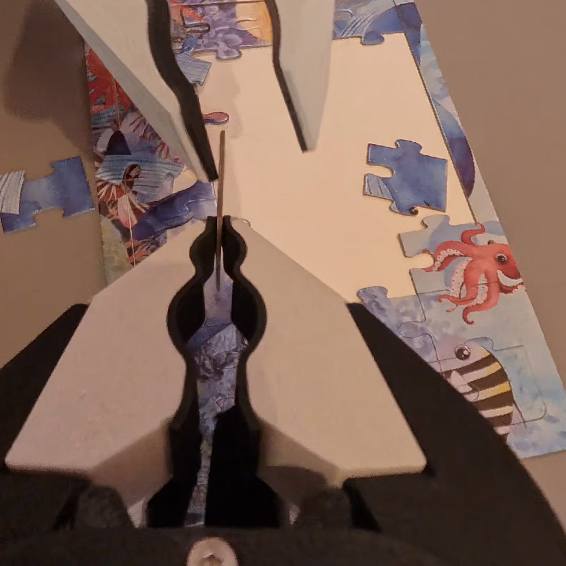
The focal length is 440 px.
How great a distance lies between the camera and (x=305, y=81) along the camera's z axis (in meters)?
0.11

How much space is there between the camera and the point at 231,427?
0.20m

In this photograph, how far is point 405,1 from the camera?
0.981 feet

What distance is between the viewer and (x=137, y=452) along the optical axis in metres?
0.07

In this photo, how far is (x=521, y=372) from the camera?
241 millimetres

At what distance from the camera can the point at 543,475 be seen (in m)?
0.23

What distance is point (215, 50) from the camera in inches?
10.13

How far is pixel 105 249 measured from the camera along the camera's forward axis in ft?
0.70

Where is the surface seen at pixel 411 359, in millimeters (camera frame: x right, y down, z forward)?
(23, 14, 88)

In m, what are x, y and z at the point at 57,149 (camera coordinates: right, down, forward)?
(-0.125, -0.074, 0.221)

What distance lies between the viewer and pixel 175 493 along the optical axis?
0.19 meters
